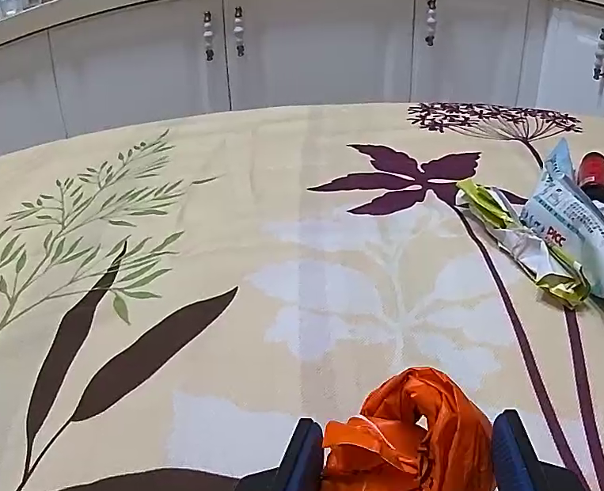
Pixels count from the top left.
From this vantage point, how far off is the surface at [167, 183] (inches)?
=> Roughly 13.3 in.
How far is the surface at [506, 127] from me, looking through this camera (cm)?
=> Roughly 39.0 cm.
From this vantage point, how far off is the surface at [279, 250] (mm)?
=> Roughly 250 mm.
